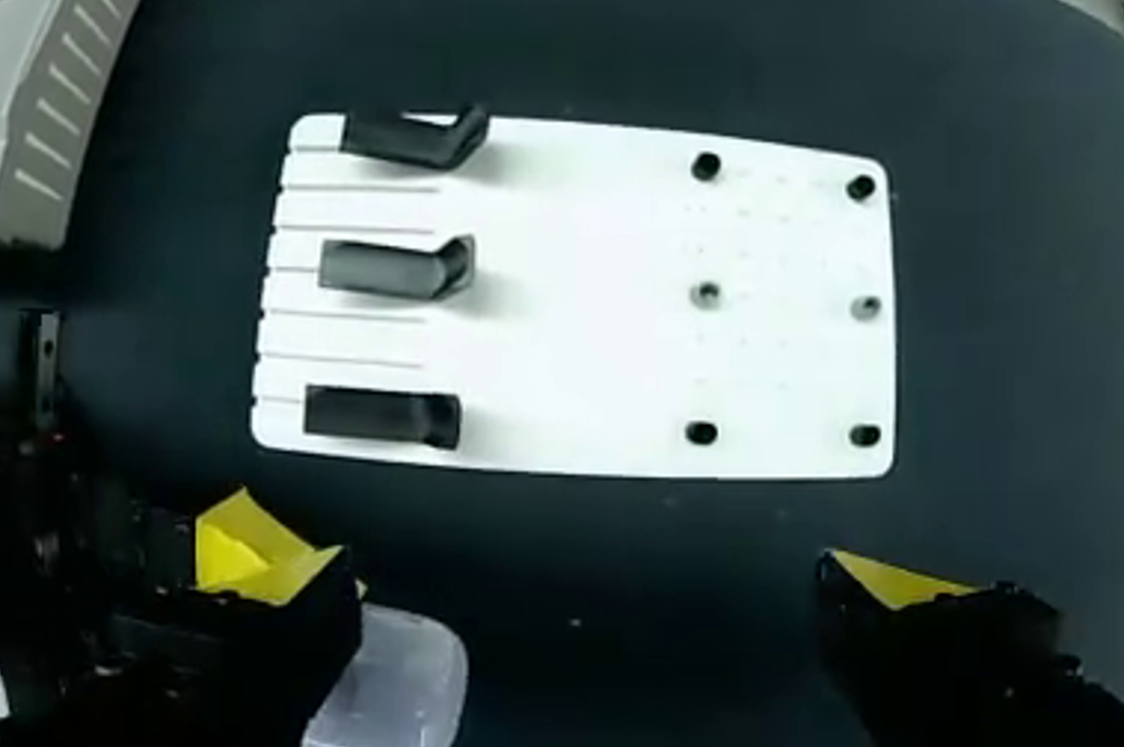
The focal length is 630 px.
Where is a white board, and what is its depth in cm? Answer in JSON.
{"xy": [585, 348], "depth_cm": 26.8}
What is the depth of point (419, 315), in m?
0.265
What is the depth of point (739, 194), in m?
0.283
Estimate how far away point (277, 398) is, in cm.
25.7
